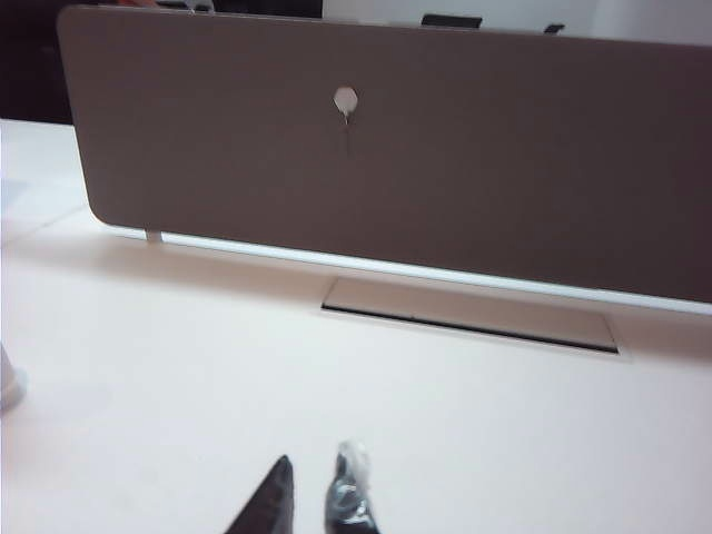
Input: Could you estimate how far the point at (417,179) is from the camera? [centimeters] Answer in JSON.
Output: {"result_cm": 68.5}
Input: Which is the more distant of the point at (183,101) and the point at (561,82)? Answer in JSON.
Output: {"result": "point at (183,101)"}
Input: Looking at this photo, what's the depth of the point at (407,248)? [centimeters] Answer in JSON.
Output: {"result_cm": 73.3}
